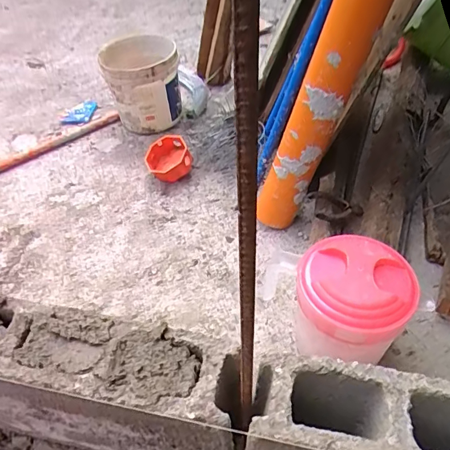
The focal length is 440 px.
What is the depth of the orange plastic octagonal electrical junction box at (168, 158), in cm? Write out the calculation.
Opposite edges: (168, 134), (168, 182)
True size ≈ 11.4 cm
Size in pixels = 182 − 134 = 48 px
Depth = focal length × true size ÷ size in pixels = 440 × 11.4 ÷ 48 = 104.5 cm
